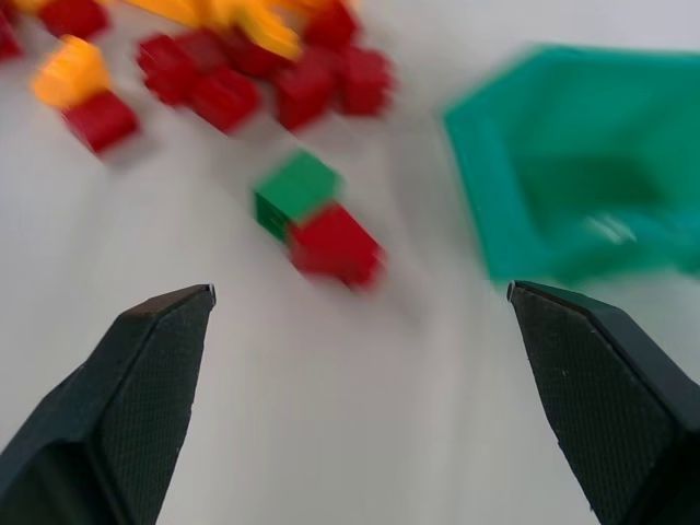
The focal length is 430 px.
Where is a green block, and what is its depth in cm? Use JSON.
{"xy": [304, 185], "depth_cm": 21.9}
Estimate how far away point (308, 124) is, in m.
0.270
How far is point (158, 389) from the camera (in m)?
0.072
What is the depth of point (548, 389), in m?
0.086
